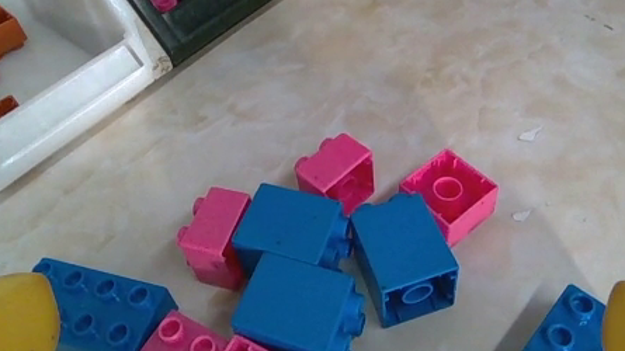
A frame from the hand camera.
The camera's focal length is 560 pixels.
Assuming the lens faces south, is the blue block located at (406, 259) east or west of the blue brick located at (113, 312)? west
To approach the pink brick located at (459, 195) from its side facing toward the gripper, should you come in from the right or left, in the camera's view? left
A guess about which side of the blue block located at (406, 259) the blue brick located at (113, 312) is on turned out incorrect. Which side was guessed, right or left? right
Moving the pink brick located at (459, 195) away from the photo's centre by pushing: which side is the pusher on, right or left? left
